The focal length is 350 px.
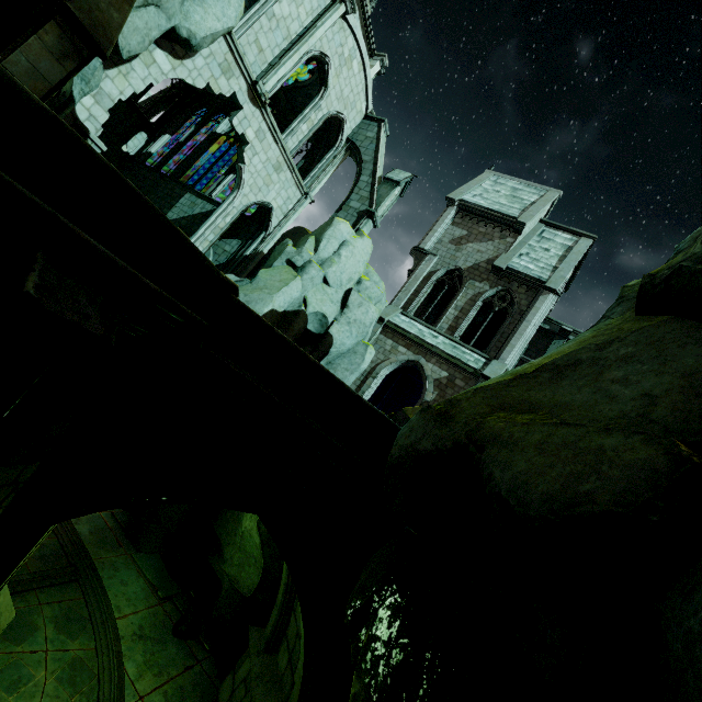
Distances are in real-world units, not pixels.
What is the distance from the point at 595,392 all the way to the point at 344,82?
2141cm

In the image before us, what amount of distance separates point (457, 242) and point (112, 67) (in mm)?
18506

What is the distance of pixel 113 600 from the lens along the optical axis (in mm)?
9688

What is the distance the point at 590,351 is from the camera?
162 inches

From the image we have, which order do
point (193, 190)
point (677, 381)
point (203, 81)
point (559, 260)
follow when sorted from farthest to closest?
point (193, 190)
point (559, 260)
point (203, 81)
point (677, 381)

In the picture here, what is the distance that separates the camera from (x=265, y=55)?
15.0m

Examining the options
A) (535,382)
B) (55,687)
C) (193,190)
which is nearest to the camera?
(535,382)

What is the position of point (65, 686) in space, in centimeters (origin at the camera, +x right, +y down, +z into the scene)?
(-606, 711, 745)

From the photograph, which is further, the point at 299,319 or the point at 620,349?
the point at 299,319

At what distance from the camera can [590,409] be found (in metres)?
3.42

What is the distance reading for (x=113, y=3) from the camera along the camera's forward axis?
23.5 feet

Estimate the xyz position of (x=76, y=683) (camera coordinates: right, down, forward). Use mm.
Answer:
(-5963, 7224, 7617)

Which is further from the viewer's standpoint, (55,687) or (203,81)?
(203,81)

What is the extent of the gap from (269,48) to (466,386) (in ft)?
58.4

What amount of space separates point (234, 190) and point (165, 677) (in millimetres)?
17806

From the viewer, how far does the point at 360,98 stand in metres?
20.2

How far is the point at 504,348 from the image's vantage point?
19.0m

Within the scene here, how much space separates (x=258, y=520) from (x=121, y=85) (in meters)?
14.4

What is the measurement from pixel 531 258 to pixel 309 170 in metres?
14.3

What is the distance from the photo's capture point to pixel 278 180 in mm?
18234

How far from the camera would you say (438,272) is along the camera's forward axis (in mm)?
21938

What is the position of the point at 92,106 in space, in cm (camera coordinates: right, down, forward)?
(-833, -787, 1131)

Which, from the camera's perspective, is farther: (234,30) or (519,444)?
(234,30)
